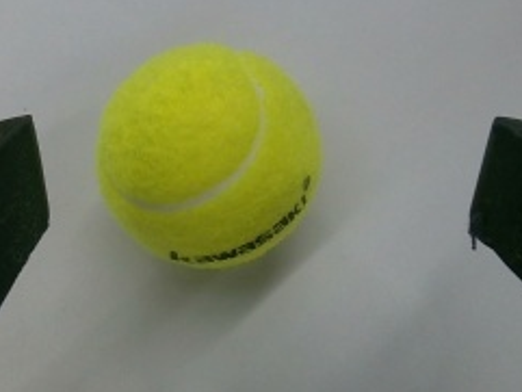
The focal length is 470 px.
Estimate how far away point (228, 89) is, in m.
0.12
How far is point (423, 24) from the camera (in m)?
0.21
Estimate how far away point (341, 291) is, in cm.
16.0
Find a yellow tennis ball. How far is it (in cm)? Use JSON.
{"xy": [209, 161], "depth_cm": 11.2}
